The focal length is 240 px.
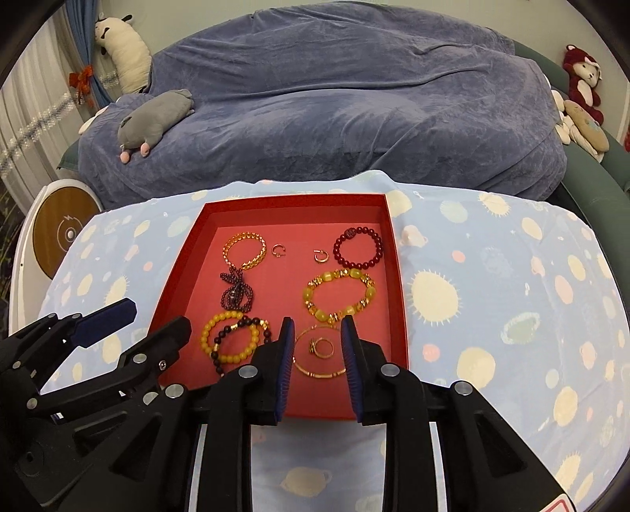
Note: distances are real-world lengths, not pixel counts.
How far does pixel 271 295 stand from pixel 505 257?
1.022 feet

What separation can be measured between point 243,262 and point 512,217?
422 mm

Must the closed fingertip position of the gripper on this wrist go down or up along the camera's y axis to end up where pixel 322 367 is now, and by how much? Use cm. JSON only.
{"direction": "down", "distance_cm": 5.9}

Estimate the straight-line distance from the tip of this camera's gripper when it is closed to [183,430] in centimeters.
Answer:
8.8

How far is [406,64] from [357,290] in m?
1.091

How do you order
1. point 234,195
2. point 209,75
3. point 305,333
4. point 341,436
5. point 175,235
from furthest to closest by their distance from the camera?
point 209,75 → point 234,195 → point 175,235 → point 305,333 → point 341,436

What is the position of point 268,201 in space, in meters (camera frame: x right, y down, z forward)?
(-0.061, -0.080, 0.299)

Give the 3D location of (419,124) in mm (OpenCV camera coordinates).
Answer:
(334, -454, 641)

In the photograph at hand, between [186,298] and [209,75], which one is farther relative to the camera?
[209,75]

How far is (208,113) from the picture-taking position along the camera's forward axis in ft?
2.873

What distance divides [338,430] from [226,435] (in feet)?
0.554

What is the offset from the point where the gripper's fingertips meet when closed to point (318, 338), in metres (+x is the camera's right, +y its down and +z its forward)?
(0.001, 0.035, 0.101)

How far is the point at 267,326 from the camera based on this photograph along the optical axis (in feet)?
0.780

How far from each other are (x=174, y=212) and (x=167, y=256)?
10.9 centimetres

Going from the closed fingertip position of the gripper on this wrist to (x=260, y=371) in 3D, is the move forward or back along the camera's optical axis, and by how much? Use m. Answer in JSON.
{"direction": "back", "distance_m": 0.052}

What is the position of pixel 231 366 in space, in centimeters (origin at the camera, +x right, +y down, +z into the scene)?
(-8.4, 10.1, 21.8)

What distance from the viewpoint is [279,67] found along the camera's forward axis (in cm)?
82.4

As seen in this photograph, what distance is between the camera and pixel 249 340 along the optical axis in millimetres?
237

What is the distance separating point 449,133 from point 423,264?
0.640 m

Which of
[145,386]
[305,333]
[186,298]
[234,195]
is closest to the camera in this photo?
[145,386]

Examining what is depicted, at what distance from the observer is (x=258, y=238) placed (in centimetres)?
31.6

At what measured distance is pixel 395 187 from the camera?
0.335 metres

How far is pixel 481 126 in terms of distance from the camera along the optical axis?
0.608 m

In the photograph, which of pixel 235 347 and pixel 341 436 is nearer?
pixel 341 436

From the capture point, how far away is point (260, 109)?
78.1 cm

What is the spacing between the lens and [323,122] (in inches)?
26.61
